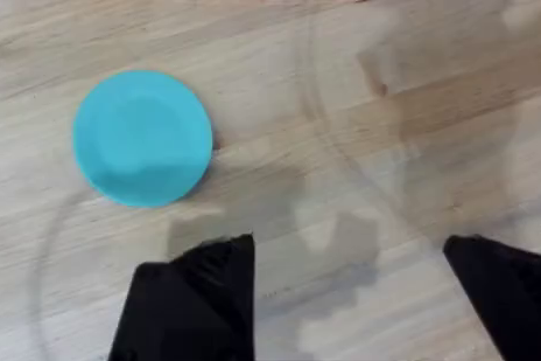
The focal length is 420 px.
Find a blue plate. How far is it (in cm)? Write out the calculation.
Position in the image: (142, 124)
Endpoints: (74, 139), (211, 139)
Span in the image = 211 - 74 = 137 px
Actual span ≈ 11.4 cm
Depth = focal length × actual span / span in the image = 420 × 11.4 / 137 = 34.9 cm
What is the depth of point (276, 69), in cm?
38.4
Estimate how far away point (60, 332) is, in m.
0.359
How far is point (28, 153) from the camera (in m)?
0.354
